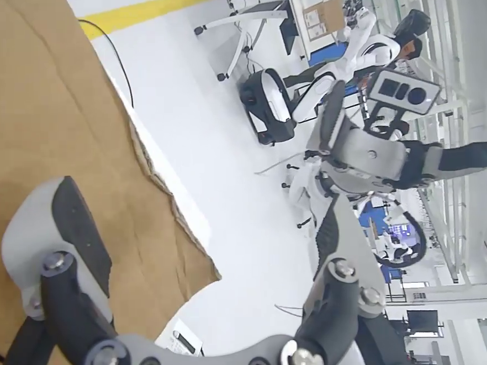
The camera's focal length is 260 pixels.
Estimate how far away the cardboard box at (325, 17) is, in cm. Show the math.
Real size ≈ 23.3 cm
Endpoints: (321, 2), (330, 33)
Apparent size = √((330 − 321)² + (33 − 2)²) = 32 px
Distance from the camera = focal length × real size / apparent size = 260 × 23.3 / 32 = 189.3 cm
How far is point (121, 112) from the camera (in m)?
0.161
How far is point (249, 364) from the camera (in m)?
0.061
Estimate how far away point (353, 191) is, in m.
0.286
